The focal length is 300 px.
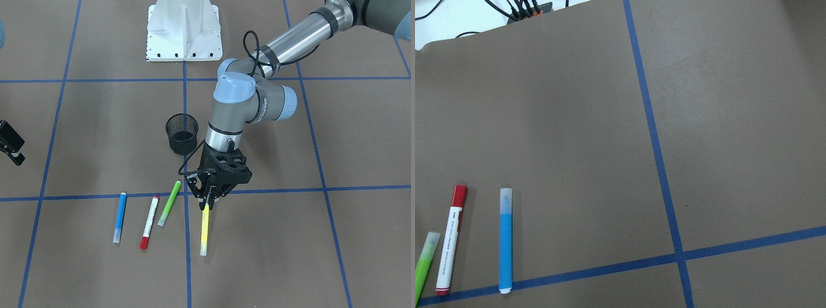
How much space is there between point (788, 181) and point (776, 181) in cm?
1.4

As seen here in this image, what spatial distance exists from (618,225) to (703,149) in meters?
0.147

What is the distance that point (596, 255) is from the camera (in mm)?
374

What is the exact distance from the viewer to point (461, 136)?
0.450 metres

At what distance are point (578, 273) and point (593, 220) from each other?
6.7 cm

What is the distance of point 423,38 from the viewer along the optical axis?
65.6 cm

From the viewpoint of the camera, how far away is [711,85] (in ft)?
1.327

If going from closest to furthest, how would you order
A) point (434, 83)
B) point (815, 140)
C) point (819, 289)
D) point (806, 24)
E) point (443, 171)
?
point (819, 289)
point (815, 140)
point (806, 24)
point (443, 171)
point (434, 83)

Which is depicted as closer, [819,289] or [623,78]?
[819,289]

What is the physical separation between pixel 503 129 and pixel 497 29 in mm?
180

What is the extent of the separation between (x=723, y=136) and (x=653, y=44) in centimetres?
17.2

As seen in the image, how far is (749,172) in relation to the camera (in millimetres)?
368

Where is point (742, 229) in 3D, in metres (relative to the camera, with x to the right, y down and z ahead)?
(0.145, 0.092, 0.353)

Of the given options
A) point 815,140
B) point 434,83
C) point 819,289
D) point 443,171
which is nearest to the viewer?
point 819,289

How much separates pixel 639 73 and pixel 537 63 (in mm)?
161

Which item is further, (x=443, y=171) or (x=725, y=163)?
(x=443, y=171)

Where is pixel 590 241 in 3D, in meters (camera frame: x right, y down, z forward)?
(-0.038, 0.113, 0.379)

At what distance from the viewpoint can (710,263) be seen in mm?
349

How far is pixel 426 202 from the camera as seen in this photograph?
0.432 meters

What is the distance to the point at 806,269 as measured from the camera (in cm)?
33.2

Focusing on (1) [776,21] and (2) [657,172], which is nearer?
(2) [657,172]

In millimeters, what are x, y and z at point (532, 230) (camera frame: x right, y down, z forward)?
(-118, 104, 396)

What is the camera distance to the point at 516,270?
1.267 ft
